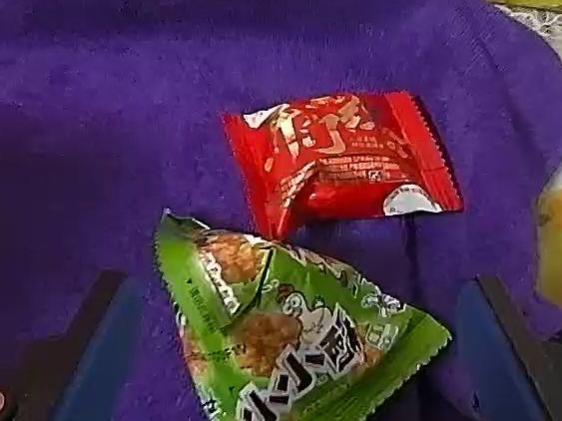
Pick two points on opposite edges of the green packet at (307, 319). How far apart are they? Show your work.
Actual size ≈ 6.0 cm
Endpoints: (185, 364), (386, 291)
Size in the image = sqrt((386 - 185)^2 + (364 - 291)^2) = 214 px
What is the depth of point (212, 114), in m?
0.233
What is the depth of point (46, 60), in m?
0.255
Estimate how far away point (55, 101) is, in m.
0.242
